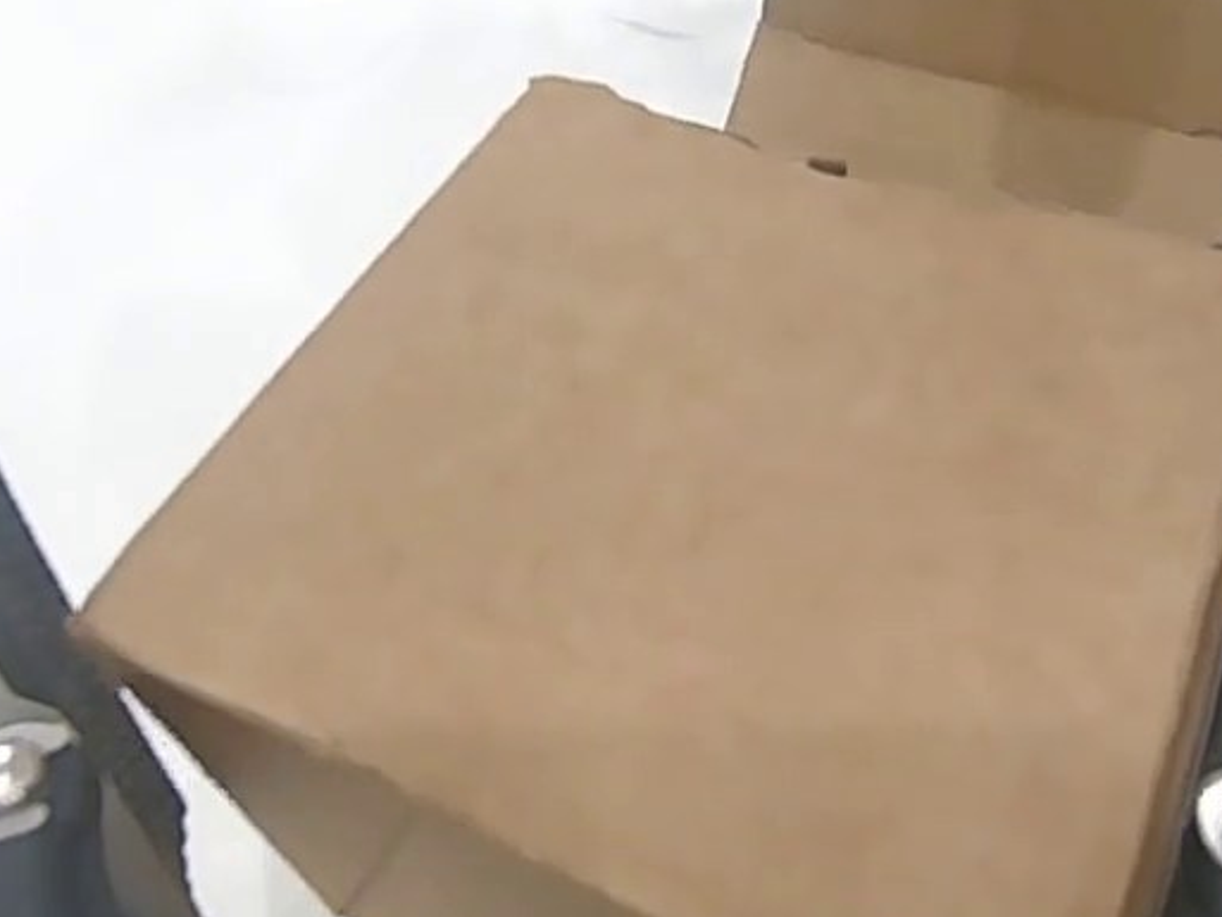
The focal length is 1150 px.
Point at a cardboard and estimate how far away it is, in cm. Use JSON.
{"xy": [708, 606], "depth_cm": 9.1}
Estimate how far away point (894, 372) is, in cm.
10.2
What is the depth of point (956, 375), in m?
0.10
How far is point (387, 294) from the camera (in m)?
0.11
